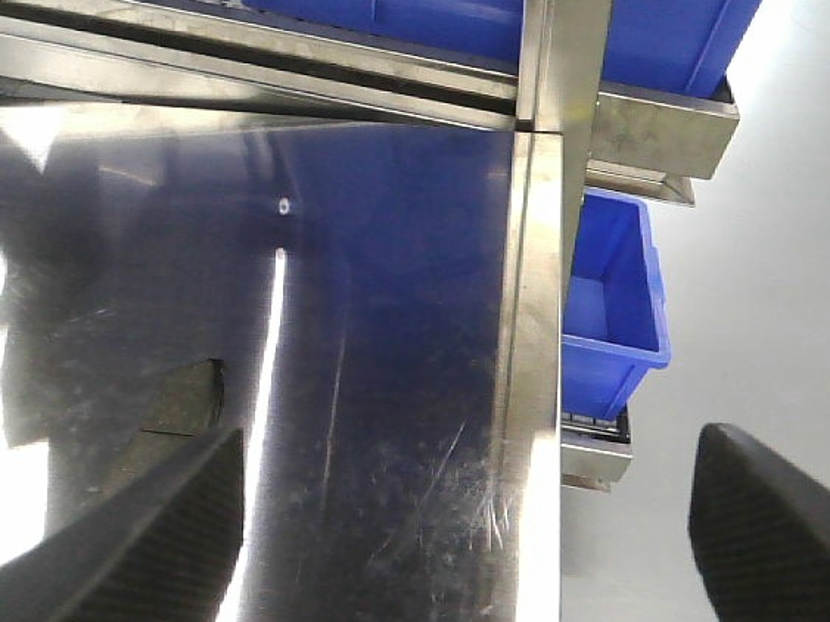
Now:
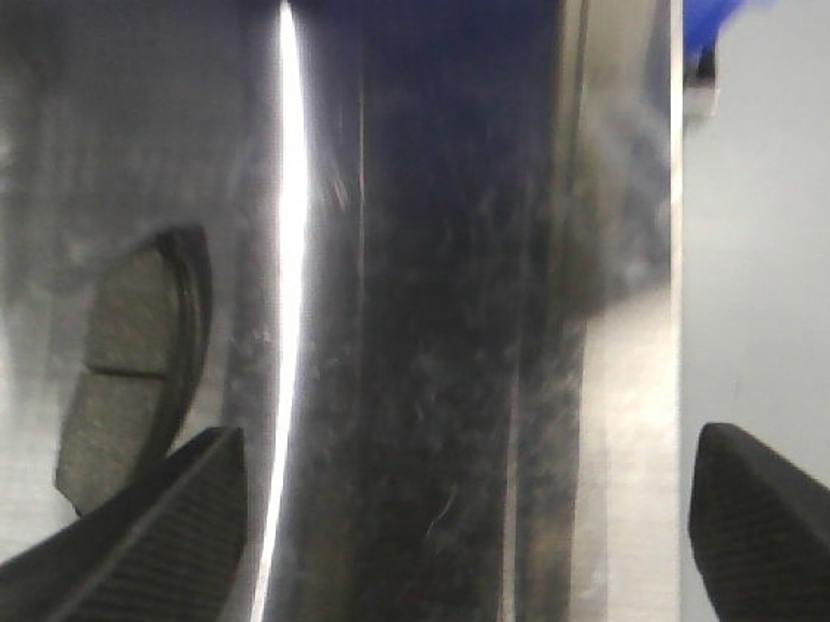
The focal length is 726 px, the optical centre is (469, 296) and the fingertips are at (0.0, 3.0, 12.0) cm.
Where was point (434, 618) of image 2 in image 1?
out of view
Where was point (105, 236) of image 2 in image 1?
[169, 361]
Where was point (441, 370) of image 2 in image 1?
[393, 452]
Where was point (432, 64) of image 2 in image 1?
[408, 284]
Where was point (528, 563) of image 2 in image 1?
[444, 586]
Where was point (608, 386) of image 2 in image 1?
[510, 468]
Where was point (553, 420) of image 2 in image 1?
[470, 488]
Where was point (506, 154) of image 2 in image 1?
[451, 331]
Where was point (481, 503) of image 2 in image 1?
[412, 542]
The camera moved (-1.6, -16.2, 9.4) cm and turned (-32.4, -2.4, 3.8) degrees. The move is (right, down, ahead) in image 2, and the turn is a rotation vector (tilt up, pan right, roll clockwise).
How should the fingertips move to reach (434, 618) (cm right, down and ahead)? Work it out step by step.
Match in image 1: out of view, so can't triangulate
Estimated depth ~ 25.8 cm
Right of the camera = (x - centre x) * depth / focal length = (434 - 469) * 25.8 / 726 = -1.2 cm
Down from the camera = (y - centre y) * depth / focal length = (618 - 296) * 25.8 / 726 = 11.4 cm
Offset = (right, down, depth) - fingertips = (-1.2, 11.4, 25.8) - (0.0, 3.0, 12.0) = (-1.2, 8.4, 13.8) cm
Would closing now pinch that exact spot? no
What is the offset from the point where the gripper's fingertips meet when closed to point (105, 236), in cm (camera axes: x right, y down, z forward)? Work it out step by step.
Match in image 1: (169, 361)
Lens distortion: small
Corrected for the turn = (169, 361) rotated by (32.4, 2.4, -3.8) degrees = (164, -53)
Parallax in y = -53 - 236 = -289 px
Pixels from centre = -53 - 296 = -349 px
Depth = (focal length * move down - pixels from centre * move ahead) / parallax = (726 * (-16.2) - (-349) * 9.4) / (-289) = (-11761.2 - (-3280.6)) / (-289) = -8480.6 / (-289) = 29.3 cm
Right of the camera ~ -14.5 cm
Down from the camera ~ -2.4 cm
Offset = (right, down, depth) - fingertips = (-14.5, -2.4, 29.3) - (0.0, 3.0, 12.0) = (-14.5, -5.4, 17.3) cm
Would closing now pinch that exact spot? no
